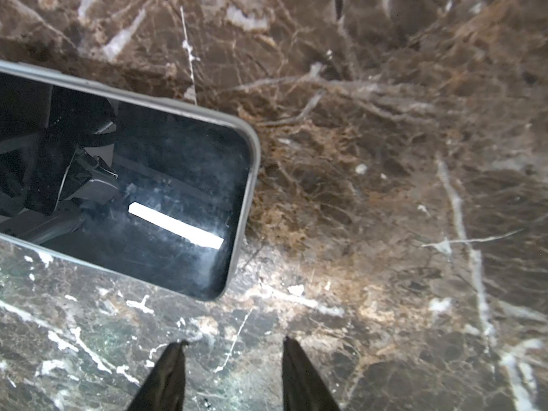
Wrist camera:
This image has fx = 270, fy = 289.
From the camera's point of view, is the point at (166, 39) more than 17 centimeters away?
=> No.
